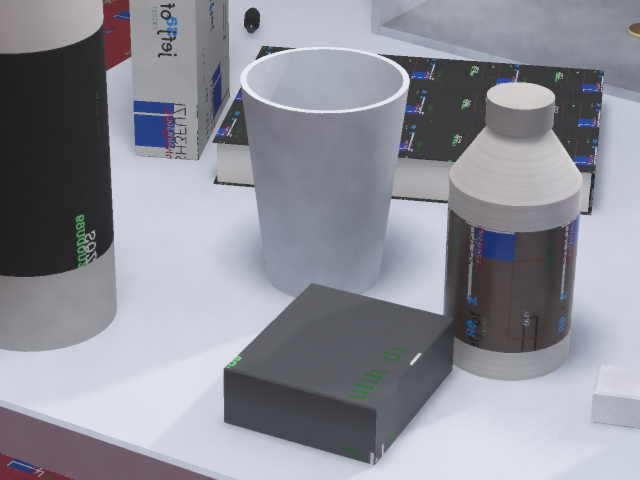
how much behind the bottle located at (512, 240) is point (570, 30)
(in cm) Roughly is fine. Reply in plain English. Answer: The difference in camera distance, point (570, 30) minus the bottle located at (512, 240), is 40 cm.
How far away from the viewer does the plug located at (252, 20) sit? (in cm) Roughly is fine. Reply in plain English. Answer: In this image, the depth of the plug located at (252, 20) is roughly 124 cm.
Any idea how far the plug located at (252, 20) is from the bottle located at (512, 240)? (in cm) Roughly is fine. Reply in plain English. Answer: From the plug located at (252, 20) to the bottle located at (512, 240) it is 45 cm.
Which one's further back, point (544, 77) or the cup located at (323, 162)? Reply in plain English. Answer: Of point (544, 77) and the cup located at (323, 162), the one farther from the camera is point (544, 77).
